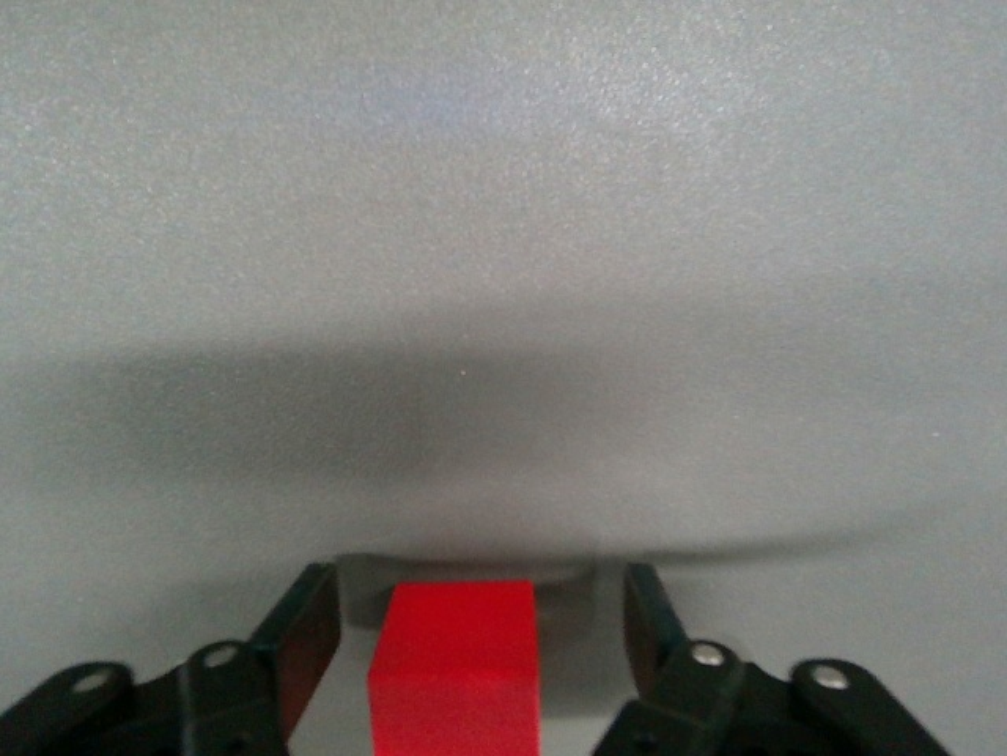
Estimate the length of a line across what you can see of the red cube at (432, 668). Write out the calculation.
Physical size ≈ 3.3 cm
Endpoints: (370, 668), (538, 668)
Size in pixels = 538 - 370 = 168 px
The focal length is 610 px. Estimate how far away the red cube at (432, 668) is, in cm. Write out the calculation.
Depth = focal length × physical size / size in pixels = 610 × 3.3 / 168 = 12.0 cm
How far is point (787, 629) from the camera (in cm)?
15.9
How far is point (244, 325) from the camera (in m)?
0.142
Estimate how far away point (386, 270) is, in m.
0.140
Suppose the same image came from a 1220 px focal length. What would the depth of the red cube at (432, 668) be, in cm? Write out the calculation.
Depth = focal length × physical size / size in pixels = 1220 × 3.3 / 168 = 24.0 cm
